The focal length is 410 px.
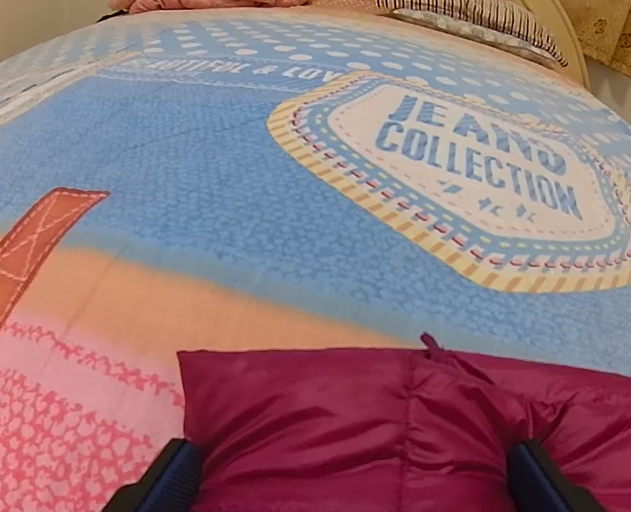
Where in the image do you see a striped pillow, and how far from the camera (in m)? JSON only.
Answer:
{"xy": [465, 10], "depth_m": 1.024}

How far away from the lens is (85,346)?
13.1 cm

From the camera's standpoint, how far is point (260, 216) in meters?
0.202

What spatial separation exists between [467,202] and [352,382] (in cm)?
17.0

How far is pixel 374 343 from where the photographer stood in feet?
0.490

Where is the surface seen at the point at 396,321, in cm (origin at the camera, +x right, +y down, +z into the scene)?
(3.3, 2.6, 15.9)

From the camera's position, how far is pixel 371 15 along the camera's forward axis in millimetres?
1072

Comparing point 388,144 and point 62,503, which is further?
point 388,144

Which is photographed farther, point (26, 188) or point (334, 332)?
point (26, 188)

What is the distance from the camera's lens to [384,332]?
15.5 centimetres

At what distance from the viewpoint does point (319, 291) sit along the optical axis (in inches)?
6.56

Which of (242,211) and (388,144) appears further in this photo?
(388,144)

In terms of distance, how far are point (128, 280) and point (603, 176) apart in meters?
0.417

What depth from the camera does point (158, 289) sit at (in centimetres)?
15.6

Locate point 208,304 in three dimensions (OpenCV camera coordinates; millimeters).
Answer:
(-42, 18, 153)

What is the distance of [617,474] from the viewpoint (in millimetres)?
92

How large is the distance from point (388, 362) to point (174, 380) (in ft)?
0.234

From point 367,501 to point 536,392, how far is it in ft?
0.229

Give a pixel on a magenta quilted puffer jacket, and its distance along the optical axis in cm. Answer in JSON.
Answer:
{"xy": [360, 476], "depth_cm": 9.6}
